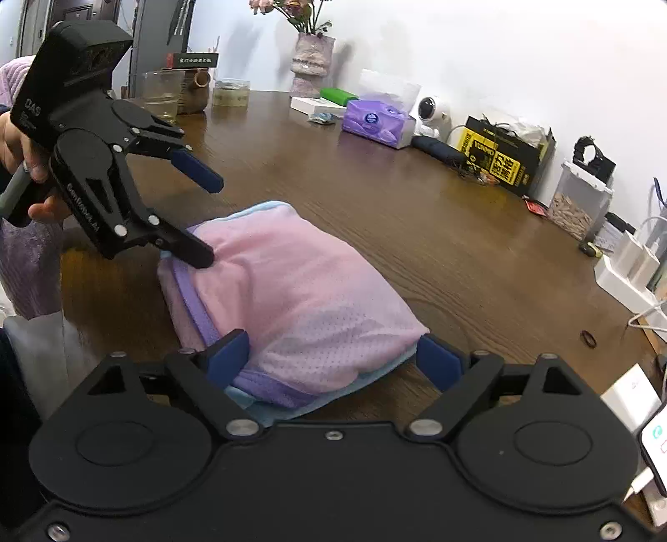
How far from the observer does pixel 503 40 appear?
490 mm

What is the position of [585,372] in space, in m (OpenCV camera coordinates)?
(0.224, 0.094, 0.199)

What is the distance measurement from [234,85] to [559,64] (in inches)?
29.88

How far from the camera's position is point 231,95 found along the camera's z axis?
0.651m

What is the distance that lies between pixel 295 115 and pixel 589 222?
67.9 cm

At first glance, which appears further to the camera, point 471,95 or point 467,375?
point 471,95

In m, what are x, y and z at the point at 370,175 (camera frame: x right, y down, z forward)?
(0.052, -0.136, 0.449)

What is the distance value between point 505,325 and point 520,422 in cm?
21.3

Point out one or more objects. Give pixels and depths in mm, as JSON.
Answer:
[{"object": "brown table", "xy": [438, 233], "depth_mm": 345}]

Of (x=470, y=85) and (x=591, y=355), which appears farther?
(x=470, y=85)

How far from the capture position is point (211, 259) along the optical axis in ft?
0.594

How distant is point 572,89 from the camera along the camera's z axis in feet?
1.362

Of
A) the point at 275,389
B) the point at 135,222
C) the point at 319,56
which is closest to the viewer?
the point at 275,389

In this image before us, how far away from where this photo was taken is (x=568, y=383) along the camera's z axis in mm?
63

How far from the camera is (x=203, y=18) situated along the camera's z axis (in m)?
1.610

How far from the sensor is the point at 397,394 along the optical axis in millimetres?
164

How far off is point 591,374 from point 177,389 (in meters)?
0.308

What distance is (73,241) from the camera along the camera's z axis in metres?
0.208
